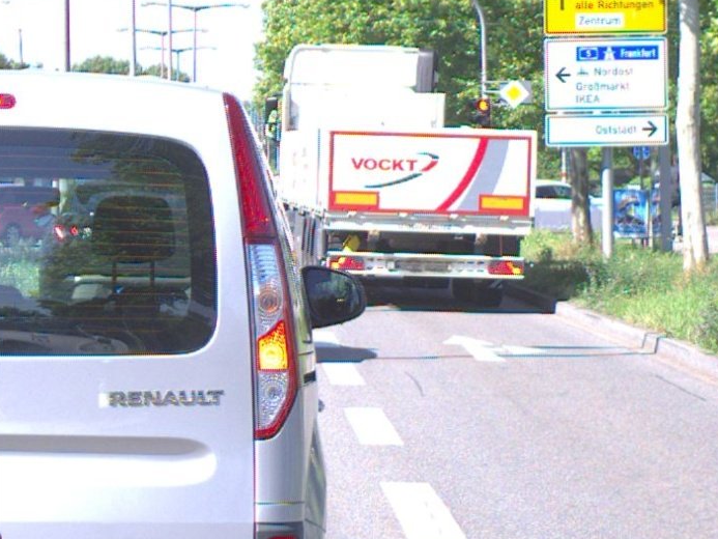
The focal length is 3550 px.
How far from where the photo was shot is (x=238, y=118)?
819 centimetres

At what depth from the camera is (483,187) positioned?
140ft

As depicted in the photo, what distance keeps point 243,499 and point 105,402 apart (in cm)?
38

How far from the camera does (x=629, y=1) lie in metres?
57.1

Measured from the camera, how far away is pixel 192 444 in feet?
26.5

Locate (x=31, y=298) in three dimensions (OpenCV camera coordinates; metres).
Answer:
(-0.75, 0.07, 8.13)

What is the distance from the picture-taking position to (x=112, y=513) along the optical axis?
27.3 feet

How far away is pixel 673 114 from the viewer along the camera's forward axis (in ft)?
188

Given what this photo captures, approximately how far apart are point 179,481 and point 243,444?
0.17 m

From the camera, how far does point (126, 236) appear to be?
9.74 meters

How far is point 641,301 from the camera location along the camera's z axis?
38.7 meters

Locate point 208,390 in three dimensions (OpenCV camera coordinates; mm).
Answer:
(-340, 272, 8053)

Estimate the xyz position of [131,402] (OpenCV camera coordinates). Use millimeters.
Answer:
(-516, 301, 8041)

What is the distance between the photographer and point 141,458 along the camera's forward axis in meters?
8.02
